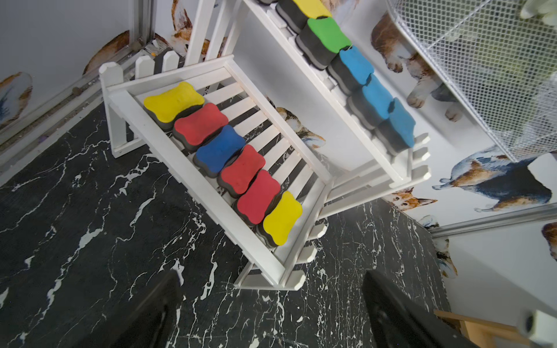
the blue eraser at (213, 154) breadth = 31 mm
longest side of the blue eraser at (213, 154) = 66 mm
